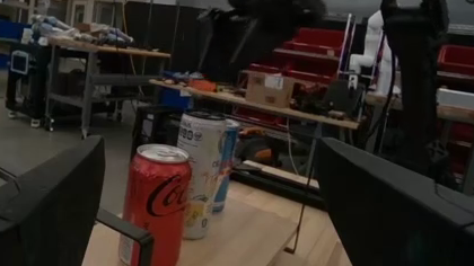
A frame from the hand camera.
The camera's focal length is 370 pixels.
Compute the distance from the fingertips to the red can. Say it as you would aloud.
two hundred fifty-five millimetres
